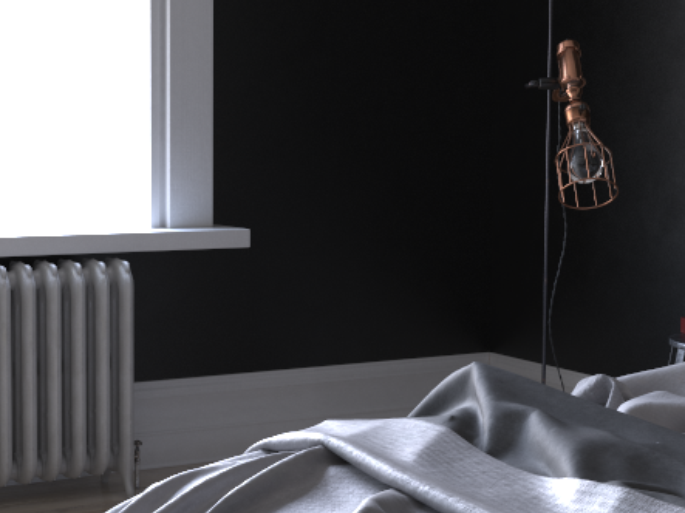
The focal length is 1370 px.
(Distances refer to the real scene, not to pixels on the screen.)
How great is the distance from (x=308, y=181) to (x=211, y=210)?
0.52 m

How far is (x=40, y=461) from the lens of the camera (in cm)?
462

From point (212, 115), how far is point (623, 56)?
1.55 m

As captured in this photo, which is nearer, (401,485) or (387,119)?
(401,485)

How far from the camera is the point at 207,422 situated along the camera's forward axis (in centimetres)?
525

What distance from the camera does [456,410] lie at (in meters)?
2.59

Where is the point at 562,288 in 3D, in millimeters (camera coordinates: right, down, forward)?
(869, 126, 5540)

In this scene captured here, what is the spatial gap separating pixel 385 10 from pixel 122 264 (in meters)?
1.64

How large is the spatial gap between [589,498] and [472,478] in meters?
0.25

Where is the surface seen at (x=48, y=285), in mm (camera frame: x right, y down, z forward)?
(-978, 95, 4507)

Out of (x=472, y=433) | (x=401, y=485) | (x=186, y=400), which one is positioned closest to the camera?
(x=401, y=485)

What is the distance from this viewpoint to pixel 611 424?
2.41m

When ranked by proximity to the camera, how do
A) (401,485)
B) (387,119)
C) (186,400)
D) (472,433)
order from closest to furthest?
(401,485) → (472,433) → (186,400) → (387,119)

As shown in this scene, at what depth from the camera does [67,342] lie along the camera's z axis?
4650 mm

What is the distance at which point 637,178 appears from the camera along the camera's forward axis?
203 inches

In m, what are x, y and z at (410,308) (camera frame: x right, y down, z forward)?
(0.28, 0.21, 5.72)

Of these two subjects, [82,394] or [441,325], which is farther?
[441,325]

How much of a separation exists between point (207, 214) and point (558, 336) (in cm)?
153

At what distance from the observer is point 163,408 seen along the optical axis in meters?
5.14

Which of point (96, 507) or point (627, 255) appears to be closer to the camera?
point (96, 507)

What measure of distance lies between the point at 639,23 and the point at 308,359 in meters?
1.80

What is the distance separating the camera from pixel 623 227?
5.23 meters

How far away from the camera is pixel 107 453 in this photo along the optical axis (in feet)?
15.2
